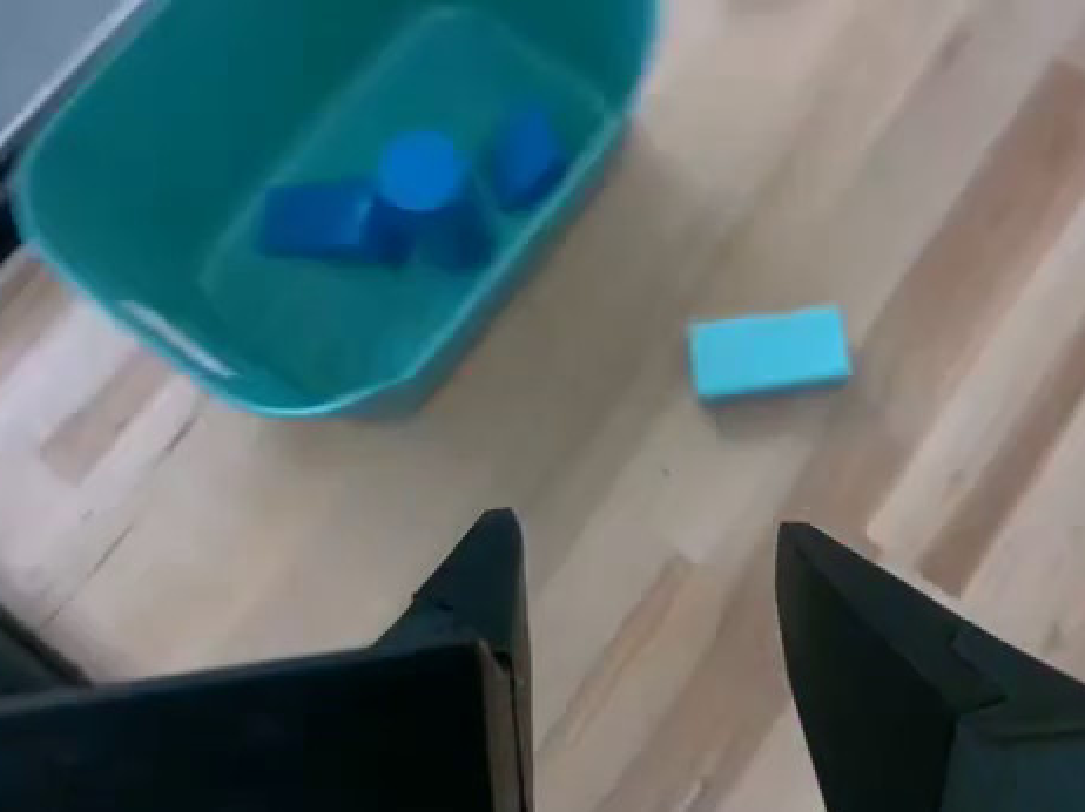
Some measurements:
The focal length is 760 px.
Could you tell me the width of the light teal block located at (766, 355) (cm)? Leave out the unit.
3.2
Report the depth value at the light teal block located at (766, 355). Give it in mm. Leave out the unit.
300
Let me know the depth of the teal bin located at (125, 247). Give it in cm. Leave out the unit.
27.7
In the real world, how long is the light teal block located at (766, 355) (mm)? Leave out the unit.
62
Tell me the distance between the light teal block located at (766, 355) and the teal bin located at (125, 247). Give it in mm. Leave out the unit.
243
